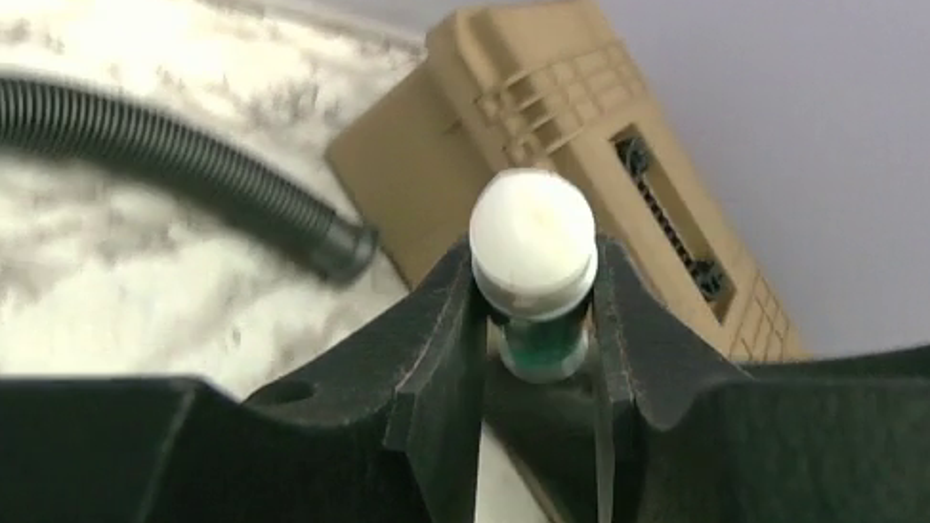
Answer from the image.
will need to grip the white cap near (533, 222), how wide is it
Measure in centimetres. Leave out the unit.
1.9
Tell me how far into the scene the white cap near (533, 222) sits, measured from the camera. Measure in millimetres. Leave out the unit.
109
